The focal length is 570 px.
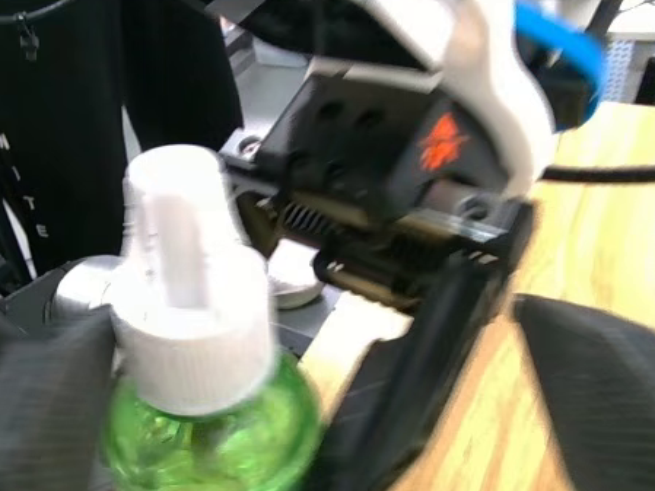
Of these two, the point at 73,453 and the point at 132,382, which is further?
the point at 132,382

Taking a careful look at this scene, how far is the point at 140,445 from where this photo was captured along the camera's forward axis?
0.319ft

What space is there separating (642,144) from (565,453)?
1.476 feet

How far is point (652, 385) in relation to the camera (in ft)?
0.24

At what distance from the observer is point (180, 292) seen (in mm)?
87

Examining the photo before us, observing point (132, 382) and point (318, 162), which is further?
point (318, 162)

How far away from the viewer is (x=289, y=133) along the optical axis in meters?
0.13

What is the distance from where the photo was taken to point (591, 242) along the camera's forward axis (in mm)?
380

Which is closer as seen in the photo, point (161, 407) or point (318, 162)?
point (161, 407)

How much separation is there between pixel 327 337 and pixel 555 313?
0.23m

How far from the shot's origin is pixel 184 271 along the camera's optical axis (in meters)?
0.09

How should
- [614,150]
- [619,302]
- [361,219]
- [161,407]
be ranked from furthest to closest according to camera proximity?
1. [614,150]
2. [619,302]
3. [361,219]
4. [161,407]

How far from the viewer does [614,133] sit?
19.19 inches

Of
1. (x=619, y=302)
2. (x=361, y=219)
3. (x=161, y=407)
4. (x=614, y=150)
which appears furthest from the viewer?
(x=614, y=150)

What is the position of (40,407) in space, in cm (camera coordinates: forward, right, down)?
(6.4, -3.5, 2.0)

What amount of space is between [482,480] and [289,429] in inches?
7.61

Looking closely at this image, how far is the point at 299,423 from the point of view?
0.11m

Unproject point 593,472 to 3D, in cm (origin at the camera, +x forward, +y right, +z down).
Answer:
(8.0, 3.6, 3.1)

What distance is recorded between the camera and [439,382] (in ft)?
0.35

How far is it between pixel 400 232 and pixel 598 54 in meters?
0.07

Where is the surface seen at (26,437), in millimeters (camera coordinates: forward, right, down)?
(60, -34, 22)
